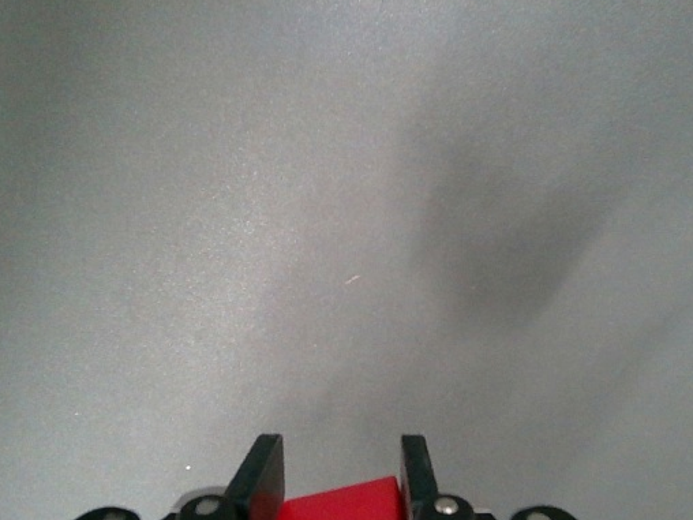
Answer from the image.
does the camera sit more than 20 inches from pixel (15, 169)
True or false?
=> False.
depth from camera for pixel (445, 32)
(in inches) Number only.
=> 8.1
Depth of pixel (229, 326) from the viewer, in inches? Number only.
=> 9.8
